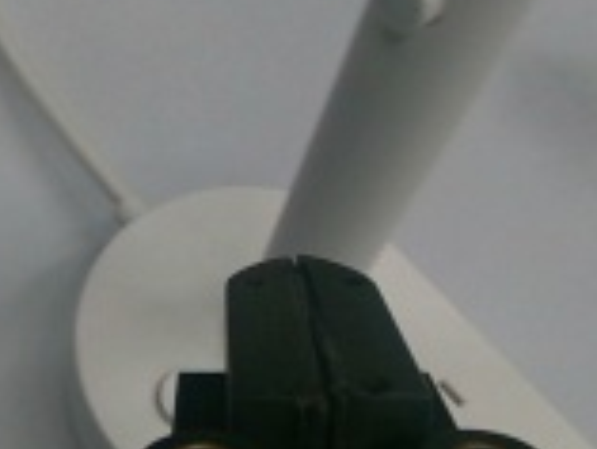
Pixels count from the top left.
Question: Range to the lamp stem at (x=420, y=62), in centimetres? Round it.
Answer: That's 12 centimetres.

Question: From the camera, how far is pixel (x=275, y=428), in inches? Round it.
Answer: It's roughly 3 inches from the lens.

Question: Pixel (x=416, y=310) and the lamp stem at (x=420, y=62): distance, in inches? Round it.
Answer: It comes to 4 inches.

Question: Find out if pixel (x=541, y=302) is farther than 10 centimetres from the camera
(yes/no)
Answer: yes

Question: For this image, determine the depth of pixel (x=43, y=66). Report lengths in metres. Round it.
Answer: Looks like 0.28 metres.

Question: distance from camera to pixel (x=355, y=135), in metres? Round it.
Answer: I'd estimate 0.14 metres.

